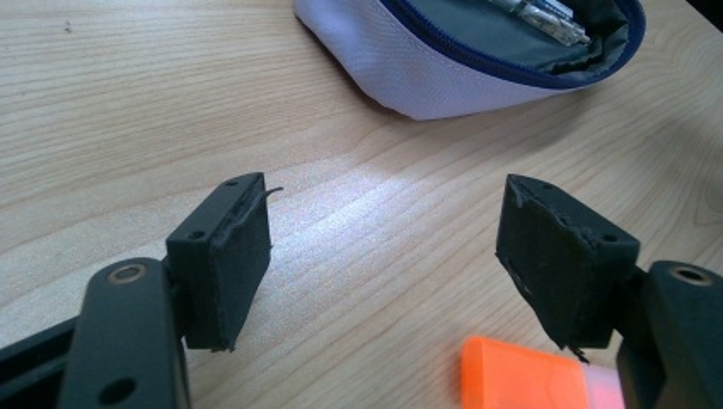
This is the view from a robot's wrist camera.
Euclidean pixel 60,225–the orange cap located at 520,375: 146 mm
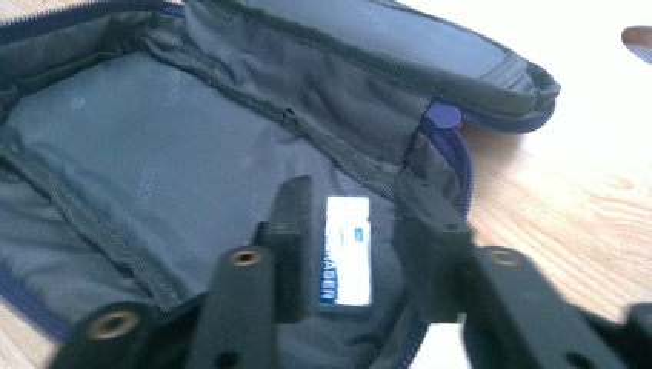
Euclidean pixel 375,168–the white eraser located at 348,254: 48 mm
